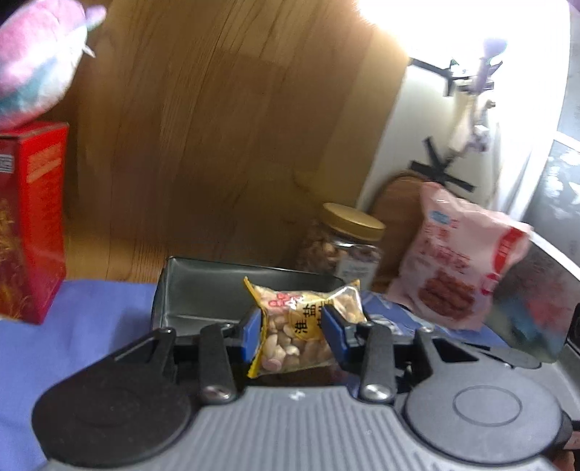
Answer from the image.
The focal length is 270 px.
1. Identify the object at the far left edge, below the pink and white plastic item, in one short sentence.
It is a red box.
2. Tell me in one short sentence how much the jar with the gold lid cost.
The photo doesn't show what the jar cost, so I can't tell.
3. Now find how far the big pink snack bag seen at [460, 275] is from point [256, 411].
45.2 centimeters.
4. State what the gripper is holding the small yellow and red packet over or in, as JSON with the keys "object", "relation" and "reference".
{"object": "small yellow and red packet", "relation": "over or in", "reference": "dark open-topped bin"}
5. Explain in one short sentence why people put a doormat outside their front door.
It lets people wipe dirt and water off their shoes before they come inside.
